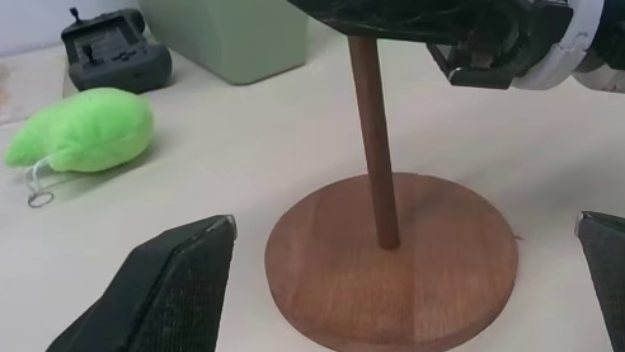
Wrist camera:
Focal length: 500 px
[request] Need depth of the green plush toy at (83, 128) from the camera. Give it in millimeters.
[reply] The distance between the lens and the green plush toy at (83, 128) is 345 mm.
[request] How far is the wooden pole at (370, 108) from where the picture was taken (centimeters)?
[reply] The z-distance from the camera to the wooden pole at (370, 108) is 21.5 cm.
